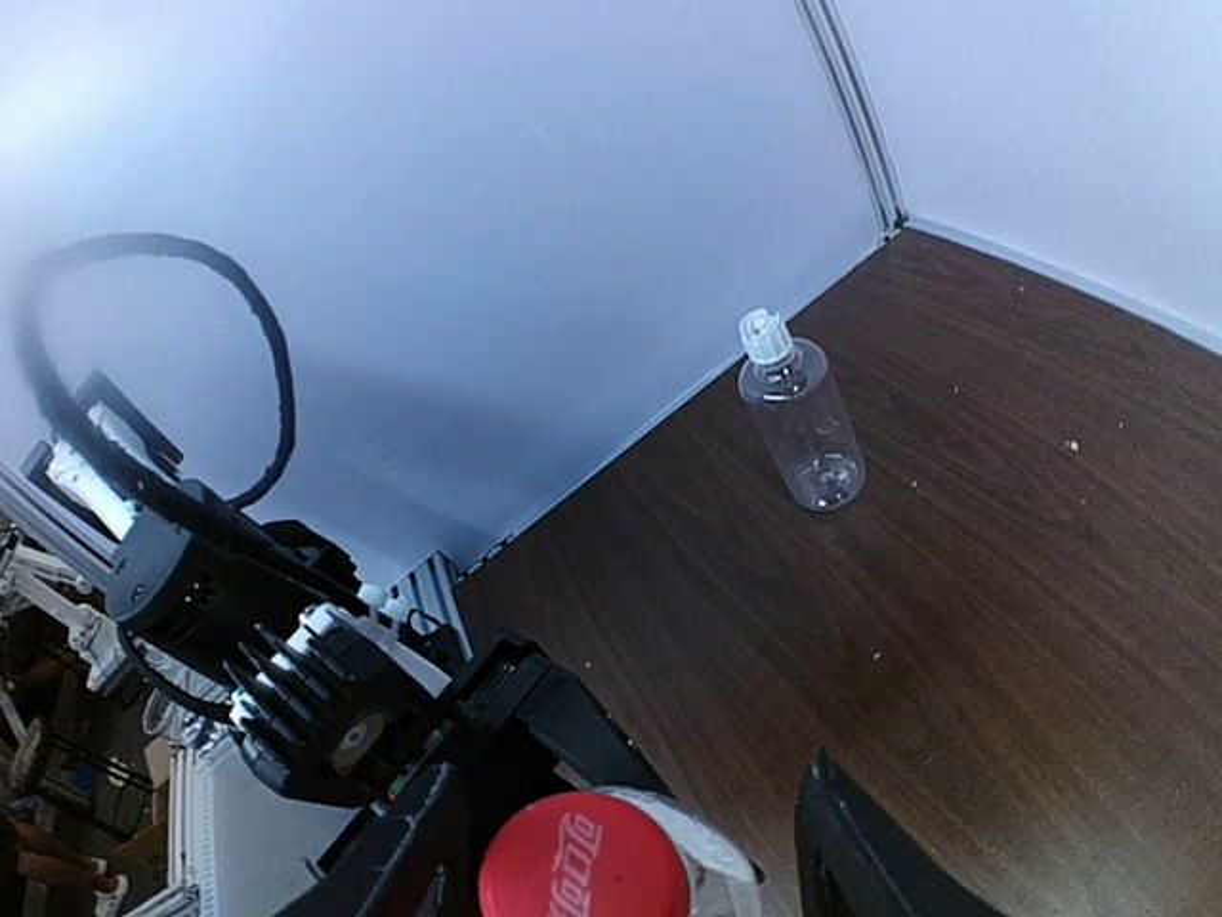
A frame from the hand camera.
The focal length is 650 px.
How wide is the white cap near (766, 339) from the gripper's point of view? Tell me briefly.
Answer:
Probably around 0.032 m.
Say how far the taller plain bottle near (787, 386) is from the red cap near (579, 854). Tell me briefly.
Answer:
0.398 m or so.
